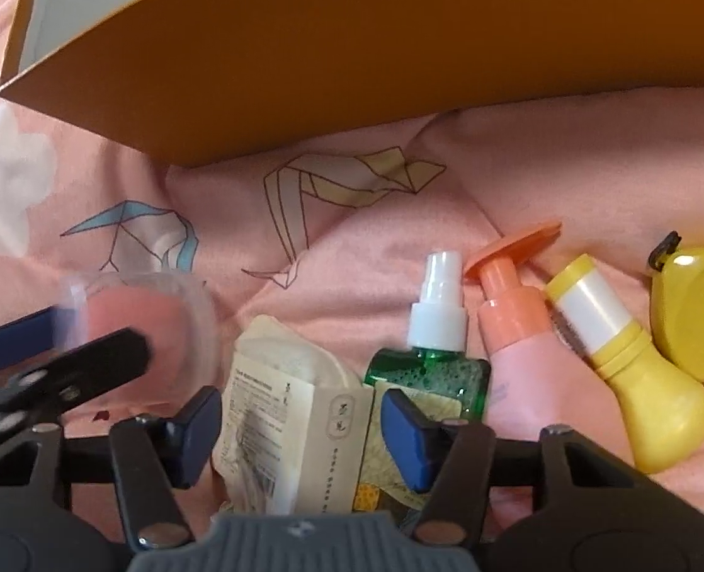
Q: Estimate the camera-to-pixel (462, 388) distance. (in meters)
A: 0.154 meters
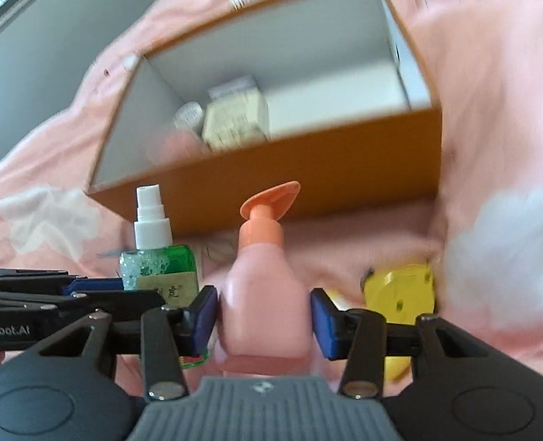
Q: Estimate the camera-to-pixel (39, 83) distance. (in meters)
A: 1.128 meters
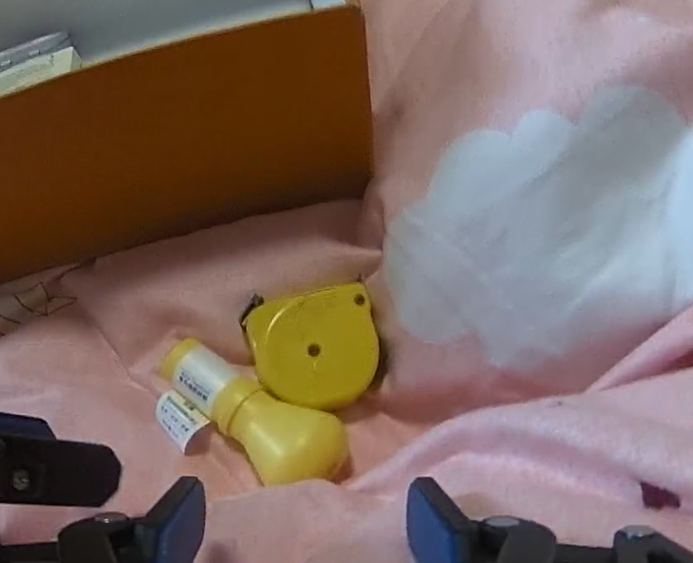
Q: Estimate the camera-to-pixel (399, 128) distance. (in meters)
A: 0.277 meters
